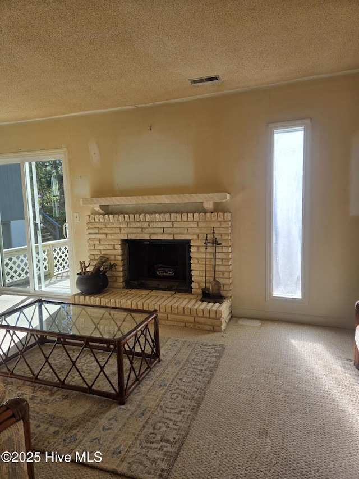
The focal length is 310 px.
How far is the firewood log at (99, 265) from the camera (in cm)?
362.7
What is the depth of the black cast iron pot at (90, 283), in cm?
350.4
